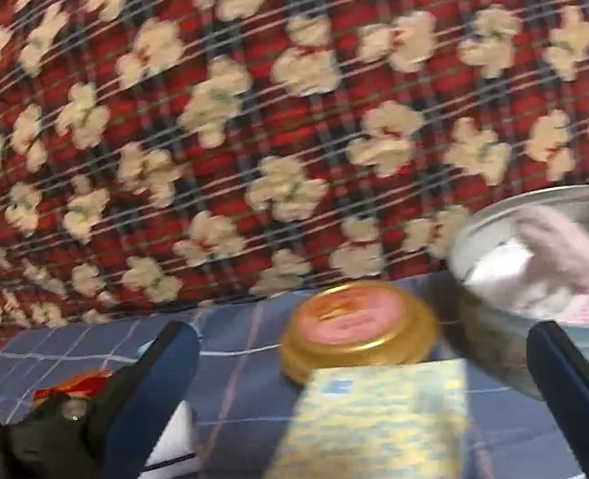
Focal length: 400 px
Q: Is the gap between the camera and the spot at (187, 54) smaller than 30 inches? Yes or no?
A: yes
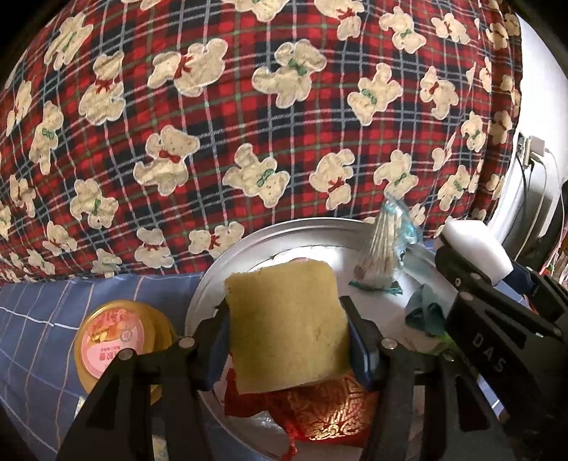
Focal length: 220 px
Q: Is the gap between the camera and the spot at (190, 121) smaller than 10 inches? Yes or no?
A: yes
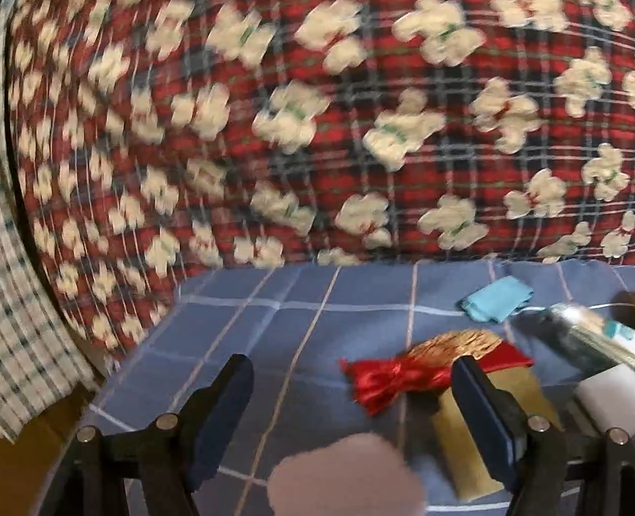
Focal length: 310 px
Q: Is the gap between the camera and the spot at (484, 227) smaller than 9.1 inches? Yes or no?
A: no
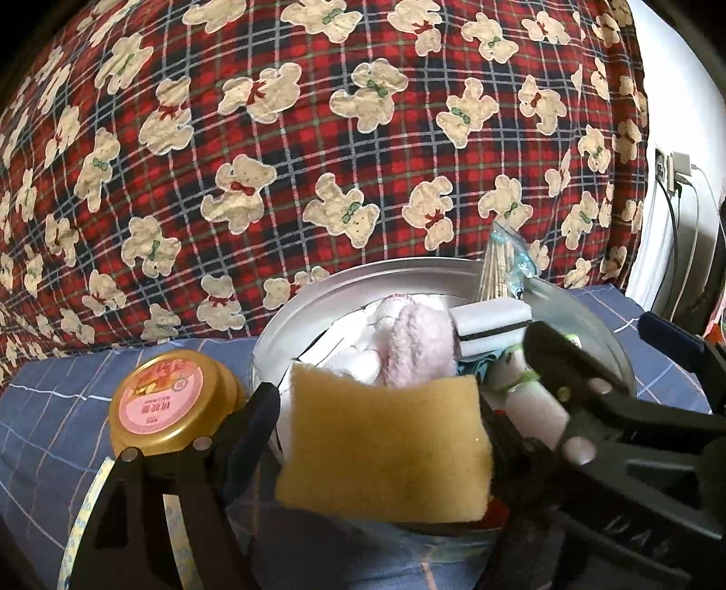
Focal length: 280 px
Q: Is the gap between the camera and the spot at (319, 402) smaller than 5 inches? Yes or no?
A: yes
